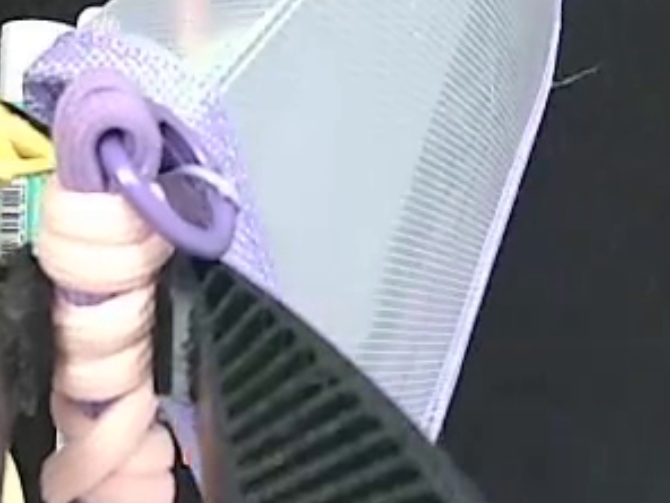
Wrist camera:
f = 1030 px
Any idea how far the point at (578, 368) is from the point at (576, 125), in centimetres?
8cm.
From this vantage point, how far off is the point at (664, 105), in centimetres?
36cm.
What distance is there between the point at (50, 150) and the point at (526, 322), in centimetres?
23cm.
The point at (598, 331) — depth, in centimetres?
35cm.
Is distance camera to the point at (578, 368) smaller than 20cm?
No.
